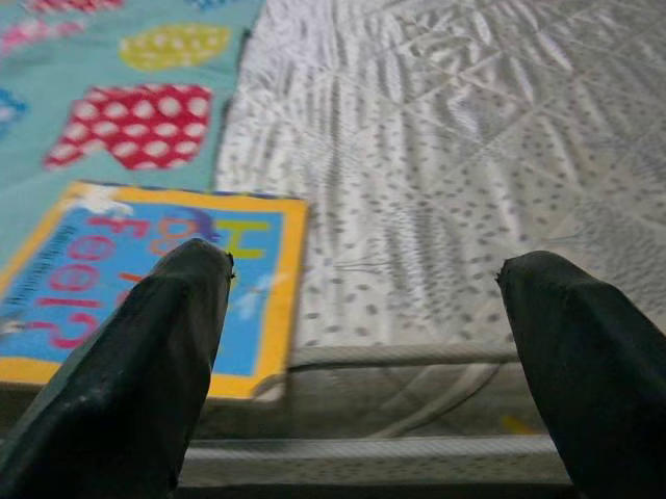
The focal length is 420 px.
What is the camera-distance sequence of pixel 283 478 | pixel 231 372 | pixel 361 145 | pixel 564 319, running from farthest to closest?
1. pixel 361 145
2. pixel 283 478
3. pixel 231 372
4. pixel 564 319

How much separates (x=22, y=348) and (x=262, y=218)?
0.507ft

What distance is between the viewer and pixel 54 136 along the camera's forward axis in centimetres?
36.3

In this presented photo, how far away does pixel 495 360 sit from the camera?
23.9cm

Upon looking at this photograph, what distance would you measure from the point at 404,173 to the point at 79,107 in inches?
12.02

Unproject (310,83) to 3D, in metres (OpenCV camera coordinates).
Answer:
(-0.025, -0.168, 0.438)

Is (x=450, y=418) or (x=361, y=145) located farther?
(x=361, y=145)

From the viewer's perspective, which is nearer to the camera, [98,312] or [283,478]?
[98,312]

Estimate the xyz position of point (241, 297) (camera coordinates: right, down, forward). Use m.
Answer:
(-0.055, 0.031, 0.249)

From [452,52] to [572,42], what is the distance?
16.2cm

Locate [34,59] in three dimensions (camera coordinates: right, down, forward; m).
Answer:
(-0.316, -0.195, 0.444)

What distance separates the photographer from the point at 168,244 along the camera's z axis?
0.276 m

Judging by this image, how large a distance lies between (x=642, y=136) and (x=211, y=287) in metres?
0.442

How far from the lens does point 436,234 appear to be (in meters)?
0.299

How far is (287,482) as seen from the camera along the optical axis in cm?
31.3

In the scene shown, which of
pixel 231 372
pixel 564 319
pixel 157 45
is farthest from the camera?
pixel 157 45

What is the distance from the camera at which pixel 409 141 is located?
1.223ft

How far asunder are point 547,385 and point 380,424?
0.601ft

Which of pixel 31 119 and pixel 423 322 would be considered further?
pixel 31 119

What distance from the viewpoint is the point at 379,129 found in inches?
15.13

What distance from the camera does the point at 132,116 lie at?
0.383 metres

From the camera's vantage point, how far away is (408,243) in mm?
292

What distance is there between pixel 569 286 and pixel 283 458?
0.236 metres
